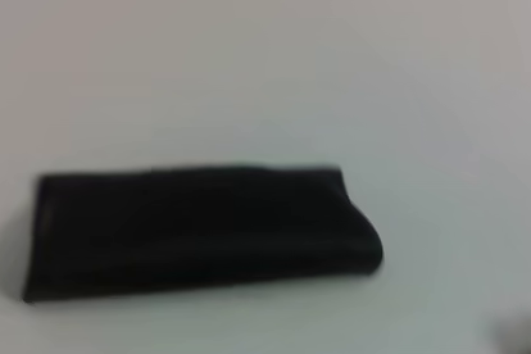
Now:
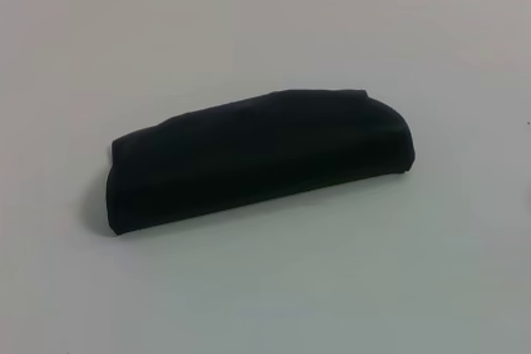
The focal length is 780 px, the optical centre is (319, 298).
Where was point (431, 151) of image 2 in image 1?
[400, 252]
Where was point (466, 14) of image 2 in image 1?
[458, 75]
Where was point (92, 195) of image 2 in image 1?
[6, 244]
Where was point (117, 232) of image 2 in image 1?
[30, 300]
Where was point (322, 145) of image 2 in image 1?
[287, 247]
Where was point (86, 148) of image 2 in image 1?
[3, 172]
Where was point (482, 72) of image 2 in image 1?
[463, 157]
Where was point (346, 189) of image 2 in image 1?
[300, 284]
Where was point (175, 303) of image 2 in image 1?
out of view
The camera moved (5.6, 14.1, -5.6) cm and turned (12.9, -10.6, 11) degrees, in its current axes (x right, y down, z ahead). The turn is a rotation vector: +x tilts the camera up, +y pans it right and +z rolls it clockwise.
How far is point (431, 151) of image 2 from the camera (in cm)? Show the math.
Same point in image 1: (400, 252)
Lens distortion: small
With the camera's turn undone = (400, 252) rotated by (-12.9, 10.6, -11) degrees = (558, 400)
Disparity in y = 400 - 151 = 249 px
Pixels from centre = 400 - 298 = 102 px
Depth = (focal length · move down - pixels from centre · move ahead) / disparity = (780 · 14.1 - 102 · (-5.6)) / 249 = (10998 - (-571.2)) / 249 = 11569.2 / 249 = 46.5 cm
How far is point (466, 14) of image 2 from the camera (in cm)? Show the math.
Same point in image 1: (458, 75)
Lens distortion: small
With the camera's turn undone = (458, 75) rotated by (-12.9, 10.6, -11) degrees = (574, 214)
Disparity in y = 214 - 14 = 200 px
Pixels from centre = 214 - 298 = -84 px
Depth = (focal length · move down - pixels from centre · move ahead) / disparity = (780 · 14.1 - (-84) · (-5.6)) / 200 = (10998 - 470.4) / 200 = 10527.6 / 200 = 52.6 cm
